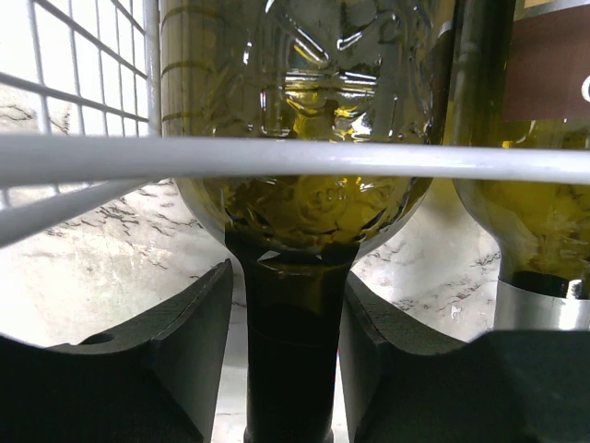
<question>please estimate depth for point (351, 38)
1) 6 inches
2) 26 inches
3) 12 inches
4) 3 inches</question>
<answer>4</answer>
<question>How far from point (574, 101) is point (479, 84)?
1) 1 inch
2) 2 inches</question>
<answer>1</answer>
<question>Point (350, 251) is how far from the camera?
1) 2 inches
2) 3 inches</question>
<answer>2</answer>
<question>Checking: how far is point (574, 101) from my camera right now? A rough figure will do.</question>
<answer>4 inches</answer>
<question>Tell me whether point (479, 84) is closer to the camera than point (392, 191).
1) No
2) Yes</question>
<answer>1</answer>
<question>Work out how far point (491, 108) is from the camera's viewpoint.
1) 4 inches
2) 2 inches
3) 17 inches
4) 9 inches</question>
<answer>1</answer>
